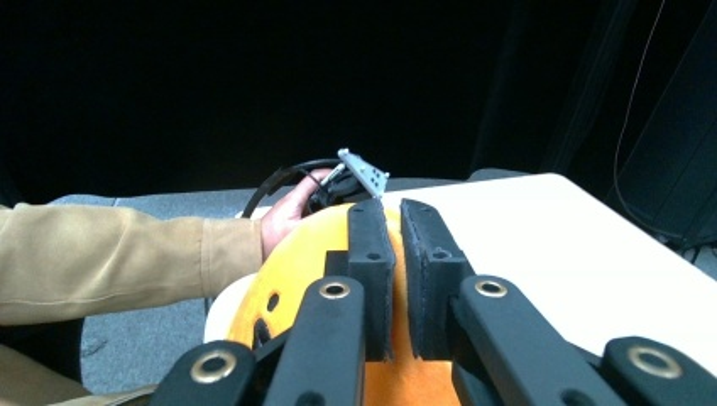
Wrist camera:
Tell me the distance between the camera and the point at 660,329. about 0.405 m
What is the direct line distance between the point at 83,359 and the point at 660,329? about 1.166 m
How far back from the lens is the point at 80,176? about 1.175 m
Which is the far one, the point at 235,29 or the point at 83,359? the point at 235,29
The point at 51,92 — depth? about 1.033 m
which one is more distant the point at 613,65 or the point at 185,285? the point at 613,65
